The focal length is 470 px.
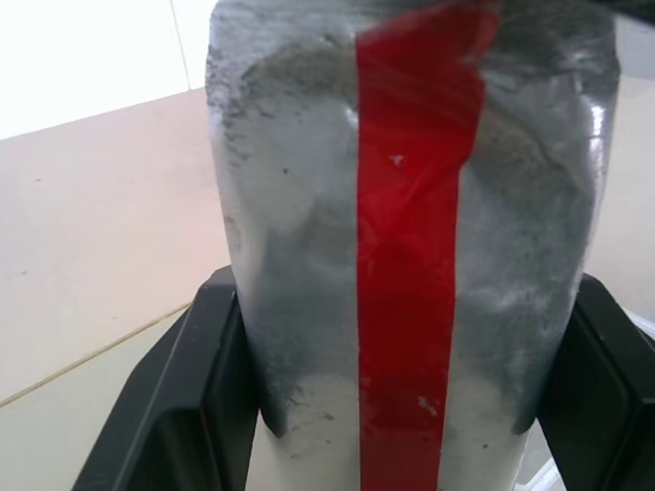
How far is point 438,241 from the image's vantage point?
56mm

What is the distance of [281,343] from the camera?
66mm

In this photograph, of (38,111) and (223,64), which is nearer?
(223,64)

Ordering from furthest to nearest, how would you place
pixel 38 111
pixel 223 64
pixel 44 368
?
1. pixel 38 111
2. pixel 44 368
3. pixel 223 64

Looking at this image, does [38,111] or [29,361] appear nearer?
[29,361]

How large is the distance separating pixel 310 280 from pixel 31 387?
204 millimetres

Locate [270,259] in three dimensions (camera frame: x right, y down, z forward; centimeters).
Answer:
(-0.7, 0.2, 6.1)

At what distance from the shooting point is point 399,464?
72 mm

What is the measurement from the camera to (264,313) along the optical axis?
65 millimetres

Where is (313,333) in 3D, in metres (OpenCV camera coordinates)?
(-0.002, 0.012, 0.064)

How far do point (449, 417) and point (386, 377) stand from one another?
0.49 inches

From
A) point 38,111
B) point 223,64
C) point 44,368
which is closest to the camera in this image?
point 223,64

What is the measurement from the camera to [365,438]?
7.1 centimetres

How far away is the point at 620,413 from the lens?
0.194ft

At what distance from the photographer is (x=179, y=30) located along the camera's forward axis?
606mm

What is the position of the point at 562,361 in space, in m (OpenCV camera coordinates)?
(0.035, 0.017, 0.069)

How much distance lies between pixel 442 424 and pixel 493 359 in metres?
0.01

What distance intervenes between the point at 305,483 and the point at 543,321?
0.05 m

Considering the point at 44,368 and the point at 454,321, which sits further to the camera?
the point at 44,368

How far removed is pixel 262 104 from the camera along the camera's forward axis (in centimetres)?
5.8

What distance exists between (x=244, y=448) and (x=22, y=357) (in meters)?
0.20

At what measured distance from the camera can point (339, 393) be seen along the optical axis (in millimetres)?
67

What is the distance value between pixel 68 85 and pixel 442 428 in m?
0.61
